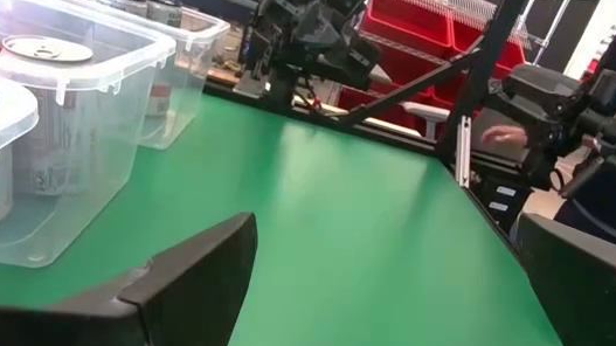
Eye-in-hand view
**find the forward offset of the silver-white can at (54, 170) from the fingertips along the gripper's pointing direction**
Counting only the direction the gripper points, the silver-white can at (54, 170) is ahead of the jaw tips by 11.0 centimetres.

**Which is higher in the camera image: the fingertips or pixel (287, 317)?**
In the camera image, the fingertips appear higher than pixel (287, 317).

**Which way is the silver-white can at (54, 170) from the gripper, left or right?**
In the photo, the silver-white can at (54, 170) is found to the left of the gripper.

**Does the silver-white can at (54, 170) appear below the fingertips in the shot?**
No.

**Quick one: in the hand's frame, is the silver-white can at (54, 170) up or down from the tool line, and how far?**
The gripper's vertical error to the silver-white can at (54, 170), expressed in its own frame, is 2.5 centimetres down.

